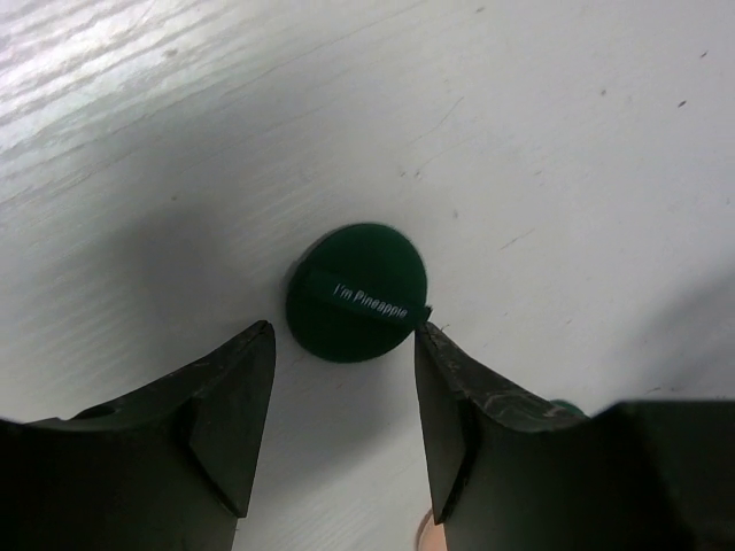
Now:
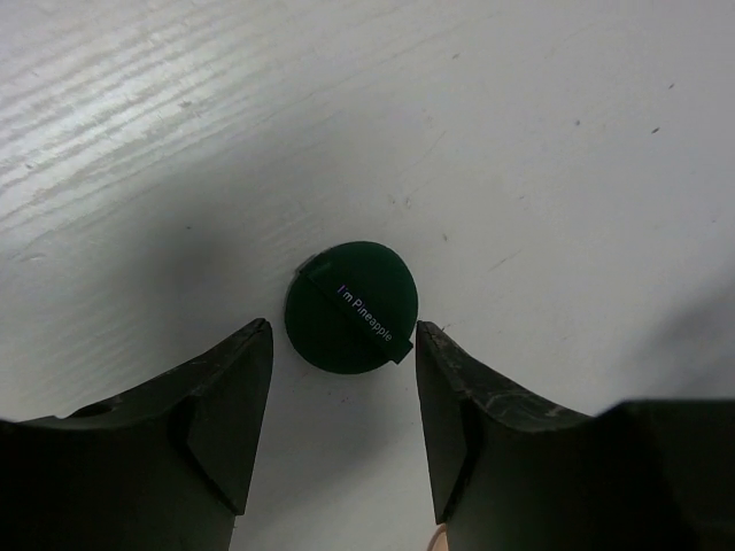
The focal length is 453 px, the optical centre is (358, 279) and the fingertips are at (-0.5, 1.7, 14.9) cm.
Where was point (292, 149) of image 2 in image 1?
[294, 111]
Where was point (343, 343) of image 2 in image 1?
[345, 330]
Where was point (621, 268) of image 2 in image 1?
[631, 251]
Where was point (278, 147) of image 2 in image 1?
[278, 108]
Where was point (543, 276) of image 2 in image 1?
[553, 257]
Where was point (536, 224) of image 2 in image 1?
[551, 202]
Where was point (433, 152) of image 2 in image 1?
[449, 119]
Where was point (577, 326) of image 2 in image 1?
[581, 310]
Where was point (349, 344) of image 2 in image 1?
[350, 333]
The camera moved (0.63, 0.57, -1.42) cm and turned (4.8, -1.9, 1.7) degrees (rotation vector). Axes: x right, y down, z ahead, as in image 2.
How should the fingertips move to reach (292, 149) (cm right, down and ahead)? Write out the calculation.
Same point in image 1: (294, 111)
Lens distortion: small
With the camera's turn undone = (294, 111) rotated by (-4.8, 1.9, -1.7) degrees = (307, 155)
Shift in x = 307 - 292 = 15 px
Pixels from centre = 307 - 358 = -51 px
Depth = (focal length * move right - pixels from centre * move ahead) / shift = (453 * 0.63 - (-51) * (-1.42)) / 15 = (285.39 - 72.42) / 15 = 212.97 / 15 = 14.2 cm
Right of the camera = (x - centre x) * depth / focal length = (292 - 358) * 14.2 / 453 = -2.1 cm
Down from the camera = (y - centre y) * depth / focal length = (149 - 279) * 14.2 / 453 = -4.1 cm
Offset = (right, down, depth) - fingertips = (-2.1, -4.1, 14.2) - (-0.5, 1.7, 14.9) = (-1.6, -5.8, -0.7) cm
Between the fingers? no
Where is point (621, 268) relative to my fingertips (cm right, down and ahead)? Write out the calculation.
Same point in image 1: (631, 251)
Lens distortion: small
With the camera's turn undone = (631, 251) rotated by (-4.8, 1.9, -1.7) degrees = (651, 280)
Shift in x = 651 - 621 = 30 px
Pixels from centre = 651 - 358 = 293 px
Depth = (focal length * move right - pixels from centre * move ahead) / shift = (453 * 0.63 - 293 * (-1.42)) / 30 = (285.39 - (-416.06)) / 30 = 701.45 / 30 = 23.4 cm
Right of the camera ~ 13.8 cm
Down from the camera ~ -0.6 cm
Offset = (right, down, depth) - fingertips = (13.8, -0.6, 23.4) - (-0.5, 1.7, 14.9) = (14.3, -2.3, 8.5) cm
Between the fingers? no
